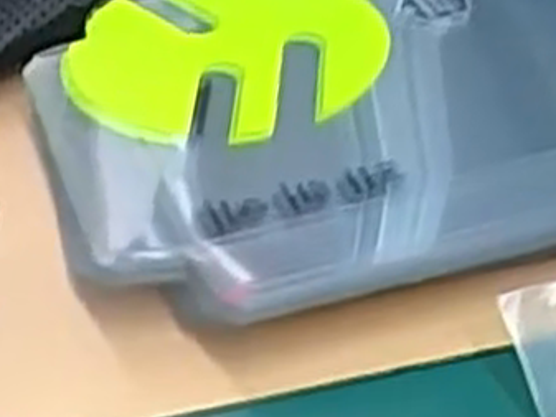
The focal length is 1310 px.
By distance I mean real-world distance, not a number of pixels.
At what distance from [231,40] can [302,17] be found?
2.4 cm

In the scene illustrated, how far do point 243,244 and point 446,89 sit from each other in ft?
0.29

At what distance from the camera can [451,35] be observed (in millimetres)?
412

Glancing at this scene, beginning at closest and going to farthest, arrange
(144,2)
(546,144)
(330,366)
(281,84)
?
(330,366) < (546,144) < (281,84) < (144,2)

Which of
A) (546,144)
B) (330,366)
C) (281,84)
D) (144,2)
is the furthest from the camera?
(144,2)

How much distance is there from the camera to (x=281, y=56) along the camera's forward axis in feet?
1.33

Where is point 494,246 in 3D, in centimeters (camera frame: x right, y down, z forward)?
(5.5, 1.0, 33.2)

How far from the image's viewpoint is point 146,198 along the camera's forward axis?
356 millimetres

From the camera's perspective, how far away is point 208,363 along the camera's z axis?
1.083ft

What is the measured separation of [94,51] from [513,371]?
0.18 metres

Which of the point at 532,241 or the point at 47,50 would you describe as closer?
the point at 532,241

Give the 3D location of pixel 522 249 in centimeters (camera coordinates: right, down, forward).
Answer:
(6.3, 1.1, 33.4)

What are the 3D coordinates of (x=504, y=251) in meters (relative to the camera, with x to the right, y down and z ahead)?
(0.058, 0.011, 0.333)

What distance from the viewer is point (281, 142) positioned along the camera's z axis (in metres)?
0.37

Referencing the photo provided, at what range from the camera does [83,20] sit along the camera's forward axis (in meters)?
0.43

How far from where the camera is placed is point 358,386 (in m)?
0.32

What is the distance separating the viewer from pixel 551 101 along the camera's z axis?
0.38m

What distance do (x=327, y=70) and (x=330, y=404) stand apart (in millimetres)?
116

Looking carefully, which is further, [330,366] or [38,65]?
[38,65]

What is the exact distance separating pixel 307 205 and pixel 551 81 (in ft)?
0.30

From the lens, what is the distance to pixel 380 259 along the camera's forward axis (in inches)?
12.99

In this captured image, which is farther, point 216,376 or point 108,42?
point 108,42
